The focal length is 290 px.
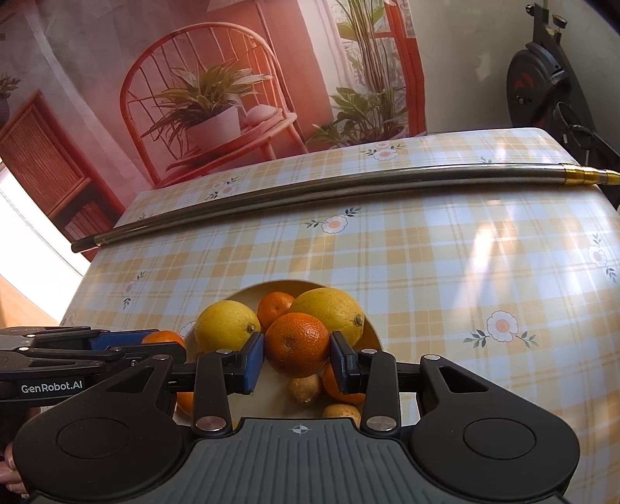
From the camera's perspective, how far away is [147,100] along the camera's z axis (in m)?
0.52

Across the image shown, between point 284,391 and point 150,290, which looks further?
point 150,290

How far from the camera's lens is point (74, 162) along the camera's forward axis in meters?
0.52

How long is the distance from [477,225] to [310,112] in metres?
0.63

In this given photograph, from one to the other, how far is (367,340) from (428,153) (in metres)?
0.31

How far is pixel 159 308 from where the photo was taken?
347 mm

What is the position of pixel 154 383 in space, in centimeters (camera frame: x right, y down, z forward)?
(-4.0, 3.1, 7.1)

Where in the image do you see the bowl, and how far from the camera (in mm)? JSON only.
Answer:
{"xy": [372, 329], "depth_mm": 213}

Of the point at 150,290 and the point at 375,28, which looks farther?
the point at 375,28

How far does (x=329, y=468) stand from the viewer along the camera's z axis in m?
0.04

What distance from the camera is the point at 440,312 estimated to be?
0.750ft

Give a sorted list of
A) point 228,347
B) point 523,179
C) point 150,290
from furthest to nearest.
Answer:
point 150,290 > point 523,179 > point 228,347

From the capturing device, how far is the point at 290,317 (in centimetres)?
14.4

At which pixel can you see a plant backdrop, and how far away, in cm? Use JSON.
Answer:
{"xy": [212, 100], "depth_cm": 59.3}

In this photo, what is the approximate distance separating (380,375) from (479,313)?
188 millimetres

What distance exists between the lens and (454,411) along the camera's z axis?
0.06m

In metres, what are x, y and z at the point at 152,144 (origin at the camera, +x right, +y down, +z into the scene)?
(-0.356, -0.316, 0.604)

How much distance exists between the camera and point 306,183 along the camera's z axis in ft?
1.18

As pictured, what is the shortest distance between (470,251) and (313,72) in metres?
0.66
